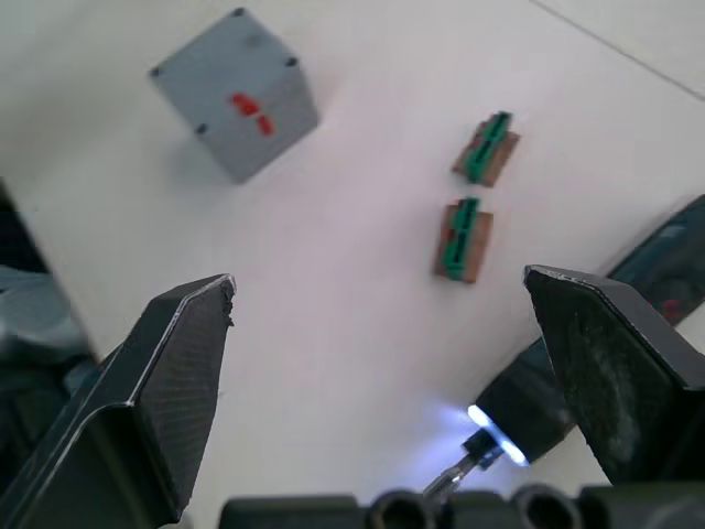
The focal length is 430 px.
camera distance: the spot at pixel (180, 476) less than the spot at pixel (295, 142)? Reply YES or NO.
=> YES
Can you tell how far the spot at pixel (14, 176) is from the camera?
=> 36.1cm
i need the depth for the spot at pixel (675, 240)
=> 20.7cm
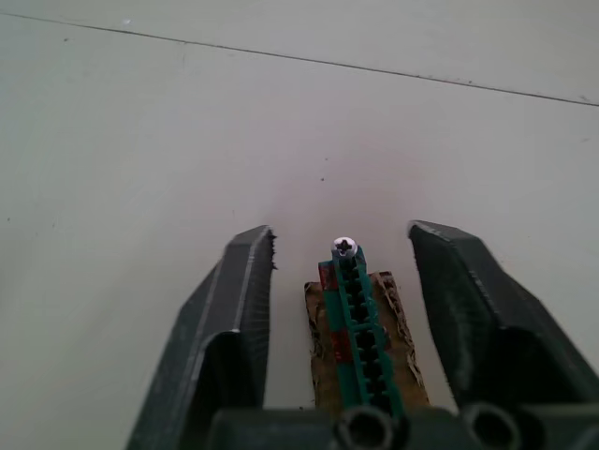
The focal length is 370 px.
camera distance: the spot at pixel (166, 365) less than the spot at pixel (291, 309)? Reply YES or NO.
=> YES
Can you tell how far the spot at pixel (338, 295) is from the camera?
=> 9.8cm
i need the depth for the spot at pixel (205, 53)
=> 18.6cm
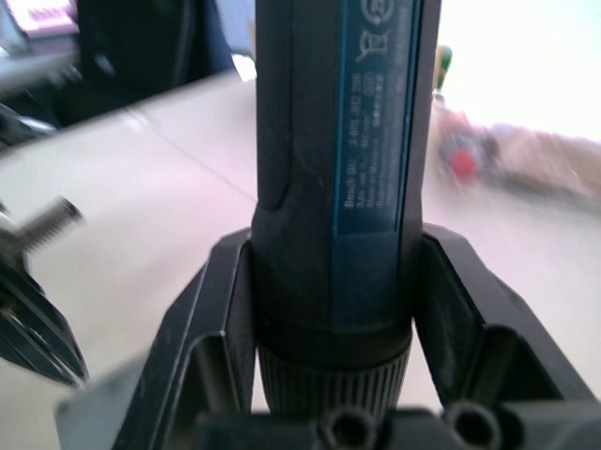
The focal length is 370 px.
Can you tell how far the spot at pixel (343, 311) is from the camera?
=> 7.2cm
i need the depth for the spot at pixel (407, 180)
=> 6.7cm
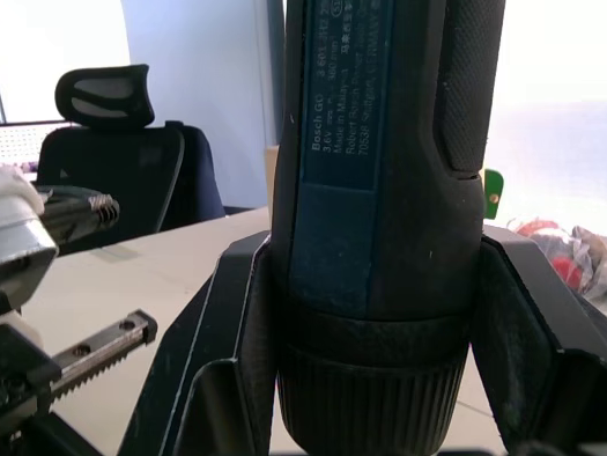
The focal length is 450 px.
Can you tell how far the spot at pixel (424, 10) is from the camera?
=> 6.2cm
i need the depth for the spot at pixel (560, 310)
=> 6.2cm
